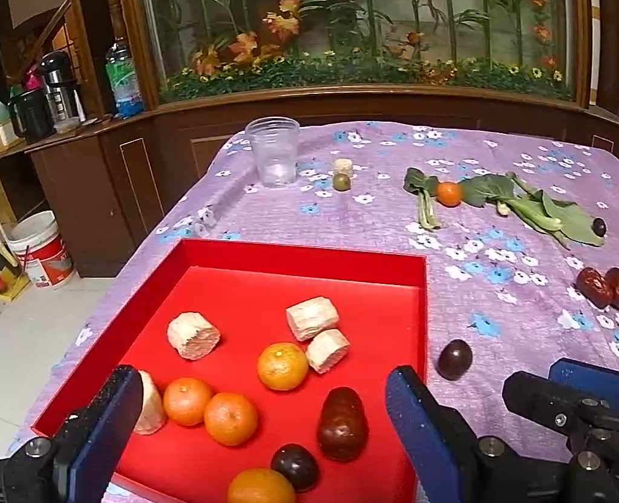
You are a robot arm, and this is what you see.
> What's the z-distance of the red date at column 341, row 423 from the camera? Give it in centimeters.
roughly 18.9 cm
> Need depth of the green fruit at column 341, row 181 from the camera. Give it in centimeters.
roughly 48.9 cm
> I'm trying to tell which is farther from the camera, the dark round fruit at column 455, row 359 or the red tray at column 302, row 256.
the red tray
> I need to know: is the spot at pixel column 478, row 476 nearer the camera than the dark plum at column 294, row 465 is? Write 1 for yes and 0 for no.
1
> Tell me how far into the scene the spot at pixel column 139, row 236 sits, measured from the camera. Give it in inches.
roughly 59.9 in
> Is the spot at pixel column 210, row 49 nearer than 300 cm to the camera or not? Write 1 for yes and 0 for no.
1
